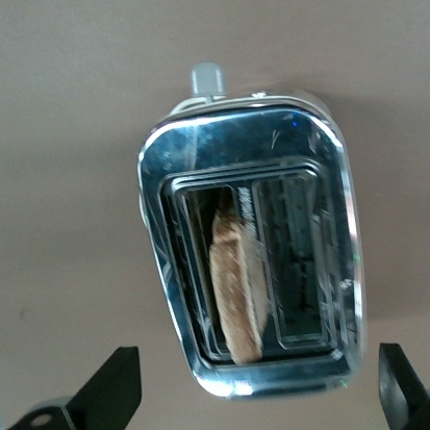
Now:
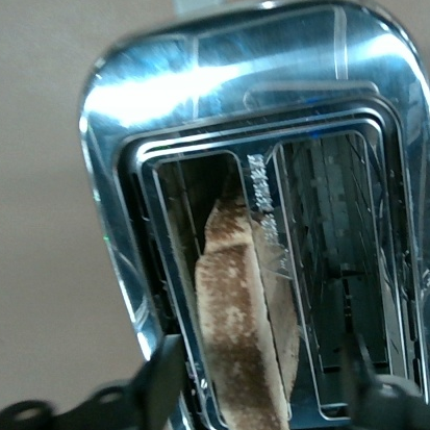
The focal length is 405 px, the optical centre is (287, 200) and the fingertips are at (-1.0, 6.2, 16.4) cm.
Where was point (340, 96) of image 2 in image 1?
[292, 157]
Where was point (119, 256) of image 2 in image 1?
[157, 245]
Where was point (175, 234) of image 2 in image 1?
[193, 232]
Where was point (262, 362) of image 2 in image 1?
[247, 304]
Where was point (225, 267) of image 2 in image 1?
[226, 252]
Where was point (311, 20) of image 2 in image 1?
[277, 115]
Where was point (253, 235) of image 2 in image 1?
[241, 234]
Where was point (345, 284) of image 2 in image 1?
[302, 267]
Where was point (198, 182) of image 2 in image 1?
[204, 198]
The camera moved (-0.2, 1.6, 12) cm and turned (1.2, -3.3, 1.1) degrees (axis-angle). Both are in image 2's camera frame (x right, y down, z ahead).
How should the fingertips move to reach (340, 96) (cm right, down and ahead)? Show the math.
In image 1: (292, 157)
Lens distortion: small
Corrected for the turn = (292, 157) rotated by (-1.2, 3.3, -1.1) degrees = (315, 165)
Shift in y = 165 - 96 = 69 px
Pixels from centre = 165 - 200 = -35 px
Depth = (focal length · move down - pixels from centre · move ahead) / shift = (405 · 1.6 - (-35) · 12) / 69 = (648 - (-420)) / 69 = 1068 / 69 = 15.5 cm
Right of the camera = (x - centre x) · depth / focal length = (340 - 287) · 15.5 / 405 = 2.0 cm
Down from the camera = (y - centre y) · depth / focal length = (96 - 200) · 15.5 / 405 = -4.0 cm
From the fingertips = (right, down, depth) - fingertips = (2.0, -4.0, 15.5) - (-1.0, 6.2, 16.4) = (3.0, -10.2, -0.9) cm
Between the fingers? no
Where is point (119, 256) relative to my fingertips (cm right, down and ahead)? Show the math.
In image 1: (157, 245)
Lens distortion: small
Corrected for the turn = (157, 245) rotated by (-1.2, 3.3, -1.1) degrees = (183, 255)
Shift in x = 183 - 119 = 64 px
Pixels from centre = 183 - 287 = -104 px
Depth = (focal length · move right - pixels from centre · move ahead) / shift = (405 · (-0.2) - (-104) · 12) / 64 = (-81 - (-1248)) / 64 = 1167 / 64 = 18.2 cm
Right of the camera = (x - centre x) · depth / focal length = (119 - 287) · 18.2 / 405 = -7.5 cm
Down from the camera = (y - centre y) · depth / focal length = (256 - 200) · 18.2 / 405 = 2.5 cm
From the fingertips = (right, down, depth) - fingertips = (-7.5, 2.5, 18.2) - (-1.0, 6.2, 16.4) = (-6.5, -3.7, 1.8) cm
Between the fingers? no
